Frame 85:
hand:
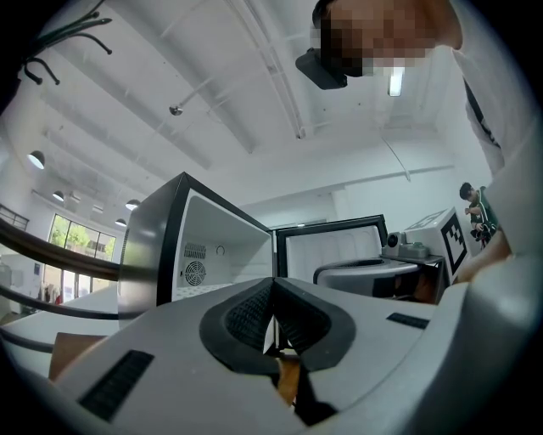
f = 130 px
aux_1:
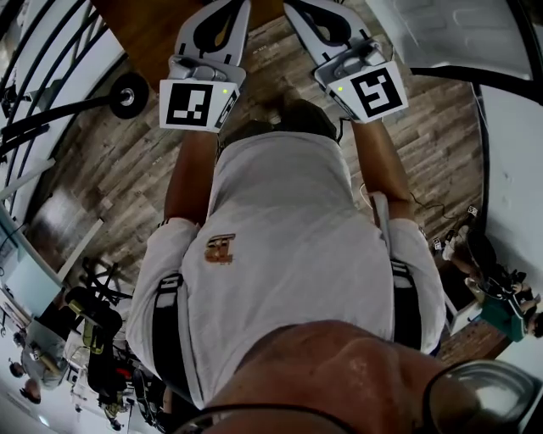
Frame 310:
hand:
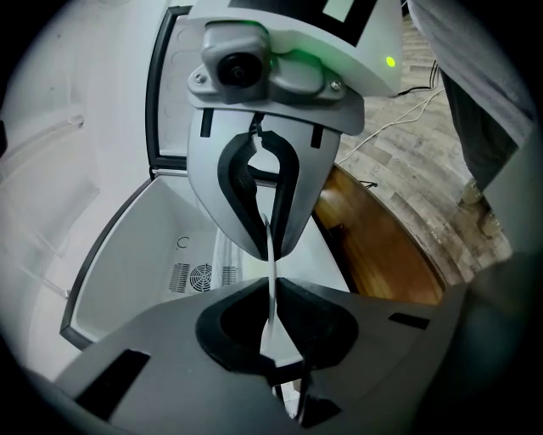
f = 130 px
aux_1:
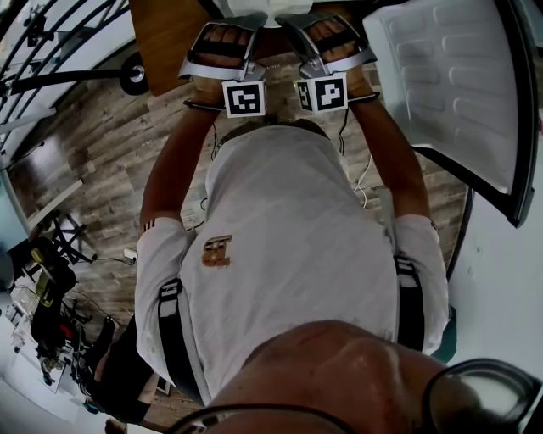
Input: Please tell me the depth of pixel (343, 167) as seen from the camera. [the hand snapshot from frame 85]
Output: 7.7 ft
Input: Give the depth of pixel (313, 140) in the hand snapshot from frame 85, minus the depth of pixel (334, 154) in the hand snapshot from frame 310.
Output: 9.2 ft
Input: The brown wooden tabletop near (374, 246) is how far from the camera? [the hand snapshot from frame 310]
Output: 0.7 ft
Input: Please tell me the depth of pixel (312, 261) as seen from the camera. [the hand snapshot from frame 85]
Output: 1.6 ft
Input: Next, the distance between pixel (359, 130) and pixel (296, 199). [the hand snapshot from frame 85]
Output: 7.9 ft
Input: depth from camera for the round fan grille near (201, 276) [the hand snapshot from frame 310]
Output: 1.1 ft
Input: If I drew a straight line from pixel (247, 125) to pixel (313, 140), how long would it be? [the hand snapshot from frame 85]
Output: 5.6 ft
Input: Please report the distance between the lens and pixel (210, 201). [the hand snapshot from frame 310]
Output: 0.3 ft
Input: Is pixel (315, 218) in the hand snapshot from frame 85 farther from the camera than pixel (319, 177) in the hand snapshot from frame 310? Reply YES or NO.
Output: YES
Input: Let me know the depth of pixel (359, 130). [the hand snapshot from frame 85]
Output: 8.1 ft
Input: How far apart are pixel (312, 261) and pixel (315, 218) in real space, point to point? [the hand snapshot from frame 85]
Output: 9.5 ft
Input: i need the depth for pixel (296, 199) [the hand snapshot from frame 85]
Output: 9.6 ft
